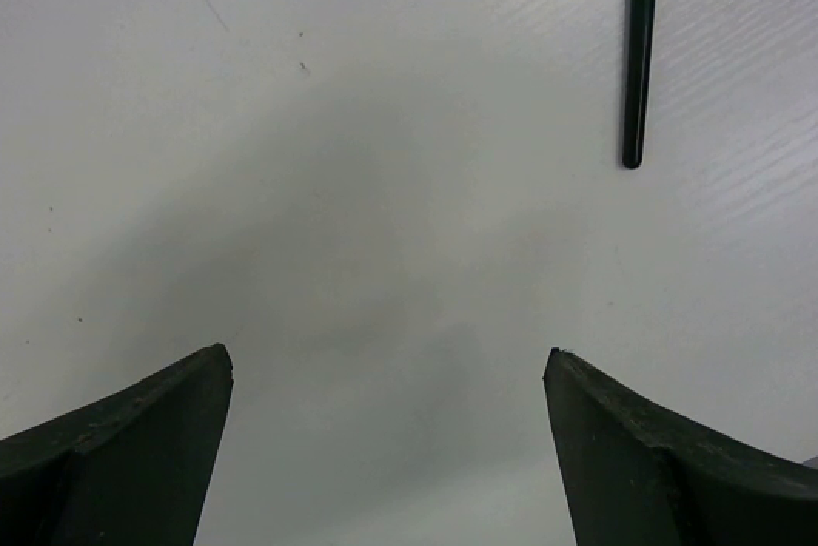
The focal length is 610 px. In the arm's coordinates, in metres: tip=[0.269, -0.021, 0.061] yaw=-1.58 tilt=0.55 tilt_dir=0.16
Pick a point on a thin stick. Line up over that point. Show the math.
Thin stick: pixel (638, 39)
Going straight down, the gripper lands at: (410, 286)
Offset right in the image: about 0.065 m
Offset up in the image: about 0.076 m
Image right, in the arm's axes = (cos(yaw), sin(yaw)) = (cos(-1.58), sin(-1.58)) = (-0.009, -1.000)
Image up, in the arm's axes = (-sin(yaw), cos(yaw)) = (1.000, -0.009)
Move = offset right * image right + offset up * image up = 0.065 * (-0.009, -1.000) + 0.076 * (1.000, -0.009) = (0.075, -0.066) m
Target = tip + move = (0.269, -0.021) + (0.075, -0.066) = (0.344, -0.087) m
Distance to move = sqrt(0.075^2 + (-0.066)^2) = 0.100 m
Lined up to begin with (within 0.02 m)? 0.100 >= 0.02, so no
